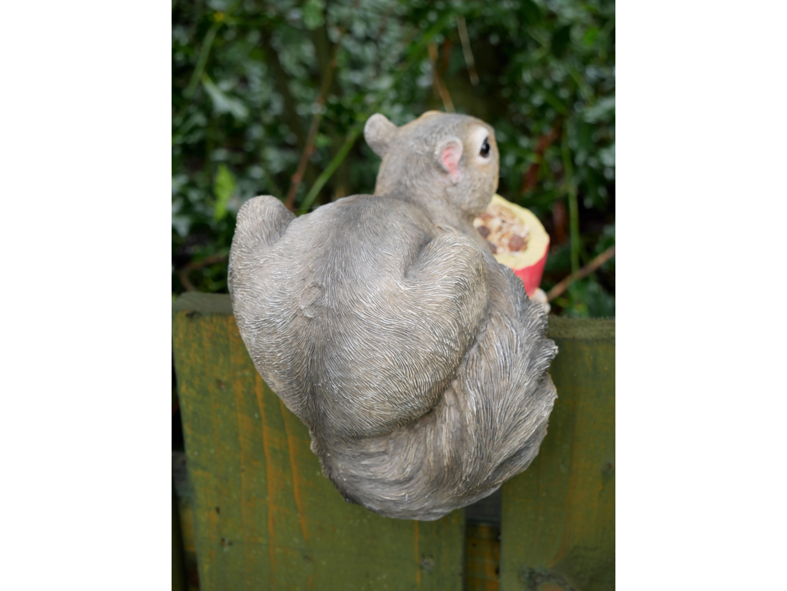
What depth would a depth sensor at the camera report for the squirrel statue?
44.6 centimetres
Using depth, how far is the squirrel statue located at (398, 325) from the point at (449, 494)?
10.4 centimetres
What's the camera depth reading for the point at (449, 494)?
47.7 centimetres
What's the depth to the point at (361, 340)?
44.8 centimetres
I'd like the distance from the camera to the point at (368, 336).
44.7 centimetres
Camera-to-point at (350, 327) range?
44.9 centimetres
The point at (350, 327) is how far from the point at (368, 336)?
1.1 centimetres
